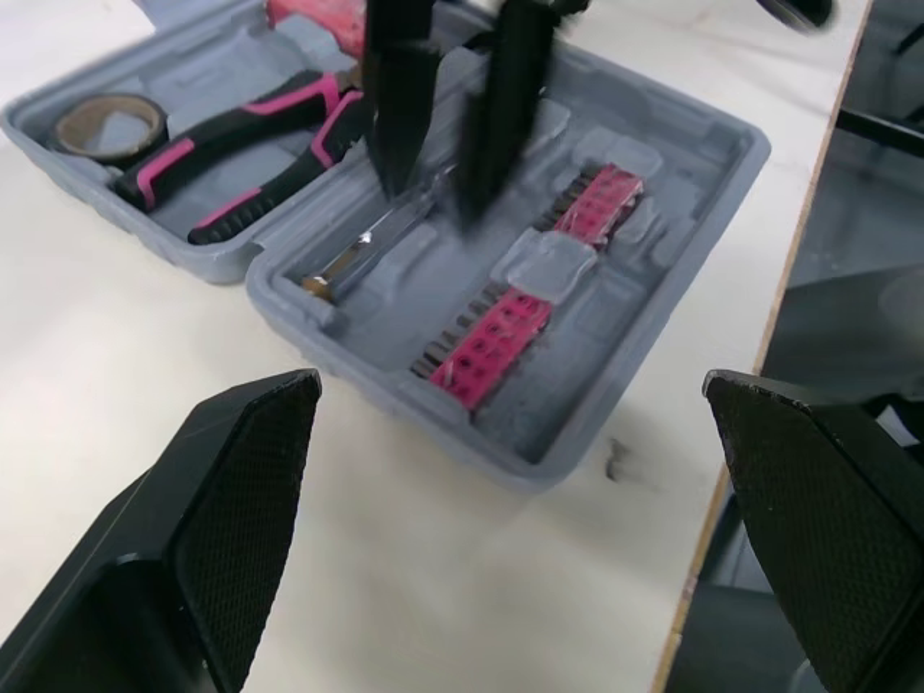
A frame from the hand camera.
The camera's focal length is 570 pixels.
How far is the tape roll @ (103, 124) from where the picture was taken? Roughly 22.7 cm.
Could you tell me whether the pink bit strip @ (504, 327) would fit into a gap 3 cm wide? Yep.
I'm wondering how far the tool case @ (659, 311) is from the pliers @ (247, 136). Roughly 17.2 cm.
